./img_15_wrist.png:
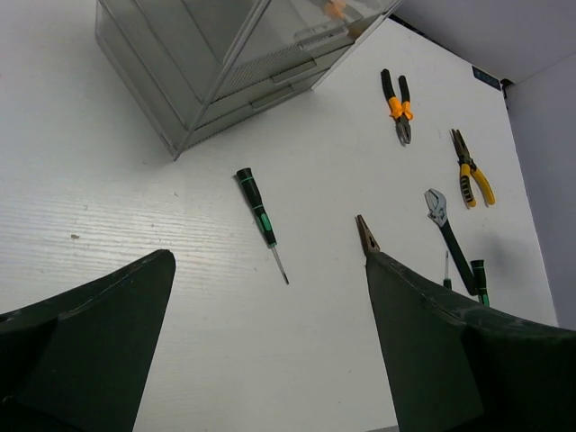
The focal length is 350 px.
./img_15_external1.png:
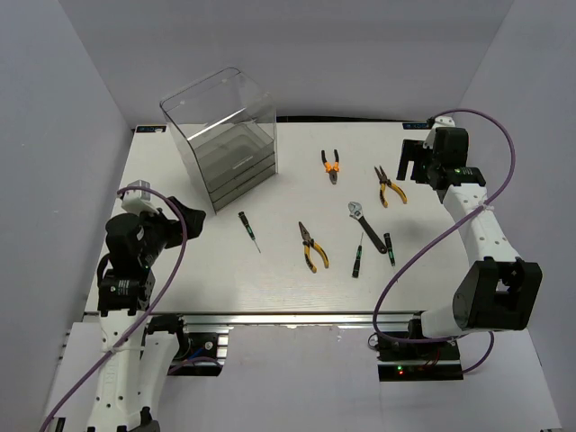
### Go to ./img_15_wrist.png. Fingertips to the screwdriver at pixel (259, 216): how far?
approximately 271 mm

